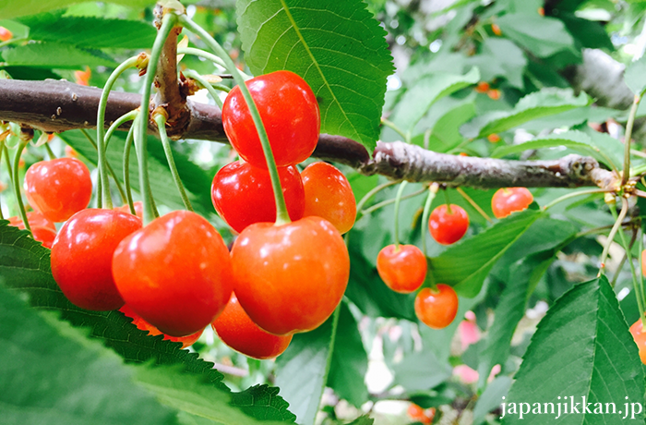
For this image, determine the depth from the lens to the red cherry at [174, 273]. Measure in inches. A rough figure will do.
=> 3
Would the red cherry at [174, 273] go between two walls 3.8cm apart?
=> Yep.
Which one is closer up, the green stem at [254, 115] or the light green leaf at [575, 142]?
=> green stem
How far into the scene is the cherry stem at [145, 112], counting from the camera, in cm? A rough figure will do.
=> 10
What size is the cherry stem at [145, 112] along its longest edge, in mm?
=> 41
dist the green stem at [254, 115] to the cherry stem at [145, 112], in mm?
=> 22
